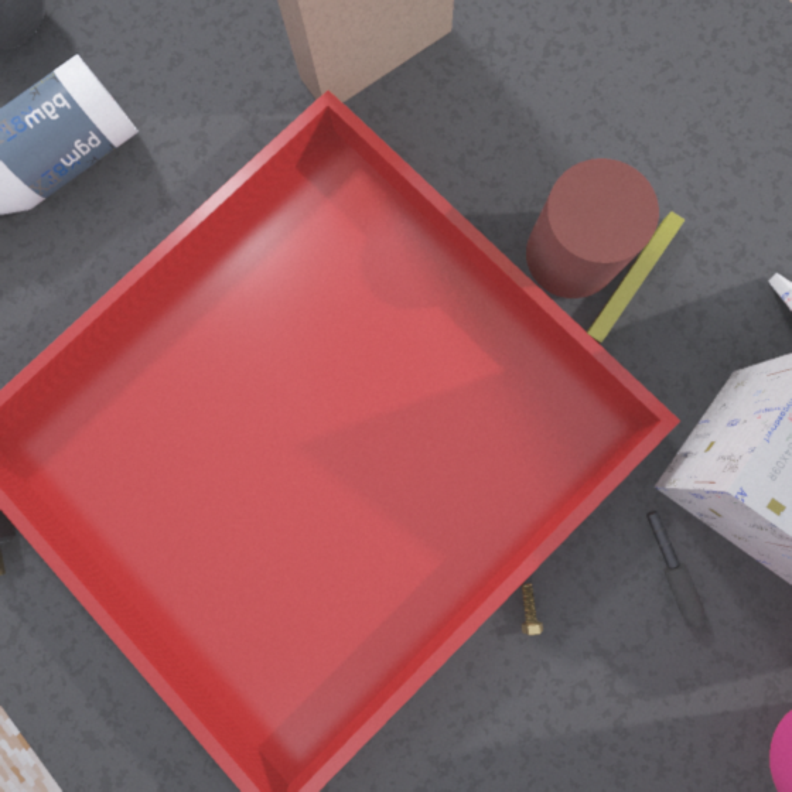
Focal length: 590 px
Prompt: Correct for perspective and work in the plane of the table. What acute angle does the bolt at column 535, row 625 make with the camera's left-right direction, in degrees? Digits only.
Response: 84

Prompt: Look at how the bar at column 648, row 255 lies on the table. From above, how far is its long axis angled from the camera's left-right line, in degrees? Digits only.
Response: 55

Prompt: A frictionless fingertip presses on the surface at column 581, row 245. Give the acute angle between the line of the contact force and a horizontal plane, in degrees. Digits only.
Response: 90

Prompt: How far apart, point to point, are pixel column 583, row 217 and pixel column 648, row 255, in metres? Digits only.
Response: 0.068

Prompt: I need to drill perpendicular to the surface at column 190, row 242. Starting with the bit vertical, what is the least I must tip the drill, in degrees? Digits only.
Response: 89

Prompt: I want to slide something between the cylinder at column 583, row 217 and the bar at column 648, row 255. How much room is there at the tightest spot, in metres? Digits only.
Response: 0.005

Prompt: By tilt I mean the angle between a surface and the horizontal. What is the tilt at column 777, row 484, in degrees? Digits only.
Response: 0

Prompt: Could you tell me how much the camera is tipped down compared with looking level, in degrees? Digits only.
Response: 82

